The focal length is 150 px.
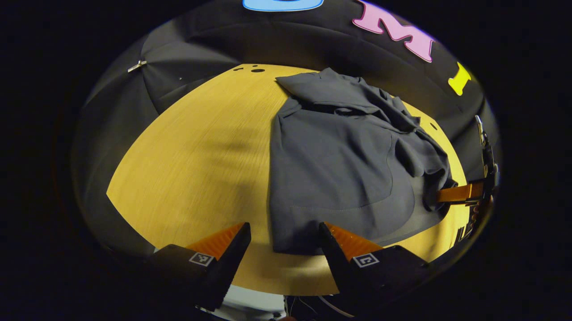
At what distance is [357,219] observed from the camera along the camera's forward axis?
0.149m

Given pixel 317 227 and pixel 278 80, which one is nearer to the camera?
pixel 317 227

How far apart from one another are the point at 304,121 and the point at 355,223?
0.203m

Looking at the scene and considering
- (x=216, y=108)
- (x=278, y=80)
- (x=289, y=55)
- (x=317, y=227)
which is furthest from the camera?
(x=289, y=55)

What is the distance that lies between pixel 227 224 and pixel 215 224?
0.015 m

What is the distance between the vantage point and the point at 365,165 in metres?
0.195

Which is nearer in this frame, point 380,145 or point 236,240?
point 236,240

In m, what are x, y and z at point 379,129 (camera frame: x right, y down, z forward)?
(0.162, -0.066, 0.201)

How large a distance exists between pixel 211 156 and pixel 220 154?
1.6 centimetres

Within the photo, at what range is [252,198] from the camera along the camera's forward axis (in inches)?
6.34

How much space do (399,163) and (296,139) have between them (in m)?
0.197

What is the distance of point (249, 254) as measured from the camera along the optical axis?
0.395 ft

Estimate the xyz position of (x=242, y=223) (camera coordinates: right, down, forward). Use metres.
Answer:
(-0.044, 0.070, 0.130)

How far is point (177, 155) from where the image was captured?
0.185 meters

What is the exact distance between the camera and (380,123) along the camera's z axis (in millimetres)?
247

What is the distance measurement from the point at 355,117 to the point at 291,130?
14.0 centimetres

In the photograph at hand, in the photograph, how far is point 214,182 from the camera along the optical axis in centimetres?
16.8

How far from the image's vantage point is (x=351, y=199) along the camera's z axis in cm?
16.6

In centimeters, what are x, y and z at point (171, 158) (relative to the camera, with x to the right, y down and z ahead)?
(-18.5, -0.9, 18.0)

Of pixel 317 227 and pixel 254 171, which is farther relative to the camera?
pixel 254 171

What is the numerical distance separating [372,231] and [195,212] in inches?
8.71

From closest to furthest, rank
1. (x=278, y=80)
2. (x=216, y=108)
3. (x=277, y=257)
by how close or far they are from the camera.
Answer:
(x=277, y=257), (x=216, y=108), (x=278, y=80)

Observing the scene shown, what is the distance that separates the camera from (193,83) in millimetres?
492
